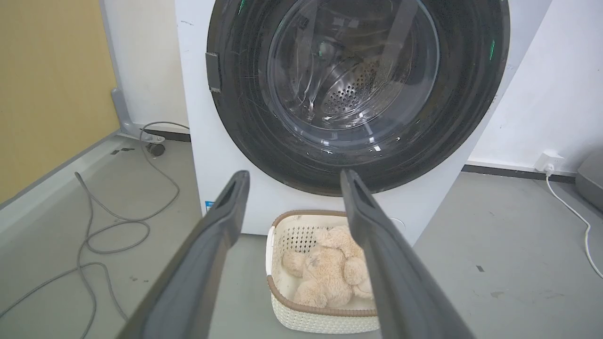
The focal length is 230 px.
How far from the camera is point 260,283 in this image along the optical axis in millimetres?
586

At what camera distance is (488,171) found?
1.157 meters

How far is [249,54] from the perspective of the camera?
1.297 ft

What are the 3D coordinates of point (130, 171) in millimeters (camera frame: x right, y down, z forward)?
(-673, 27, 903)

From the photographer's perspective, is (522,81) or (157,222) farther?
(522,81)

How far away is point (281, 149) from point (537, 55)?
1138 millimetres

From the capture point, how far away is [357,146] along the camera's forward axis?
0.517 metres

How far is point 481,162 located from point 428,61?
1005mm

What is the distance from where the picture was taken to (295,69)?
1.487 feet

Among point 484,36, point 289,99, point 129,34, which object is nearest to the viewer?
point 484,36

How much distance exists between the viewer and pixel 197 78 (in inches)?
16.65

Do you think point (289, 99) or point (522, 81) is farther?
point (522, 81)

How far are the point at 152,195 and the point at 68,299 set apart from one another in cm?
37.0

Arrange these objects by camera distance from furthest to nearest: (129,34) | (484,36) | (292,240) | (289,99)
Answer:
1. (129,34)
2. (292,240)
3. (289,99)
4. (484,36)

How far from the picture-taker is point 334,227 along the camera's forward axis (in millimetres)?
562

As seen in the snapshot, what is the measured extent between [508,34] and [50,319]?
102.1cm

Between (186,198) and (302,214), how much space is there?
0.460m

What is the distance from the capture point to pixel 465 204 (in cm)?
94.7

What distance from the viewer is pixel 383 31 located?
0.407 meters

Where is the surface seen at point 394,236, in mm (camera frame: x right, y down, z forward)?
(28, 21, 68)

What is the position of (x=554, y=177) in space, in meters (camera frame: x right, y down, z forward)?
(1.379, 0.069, 1.171)

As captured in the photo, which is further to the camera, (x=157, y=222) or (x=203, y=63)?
(x=157, y=222)

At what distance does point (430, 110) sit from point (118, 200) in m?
0.955
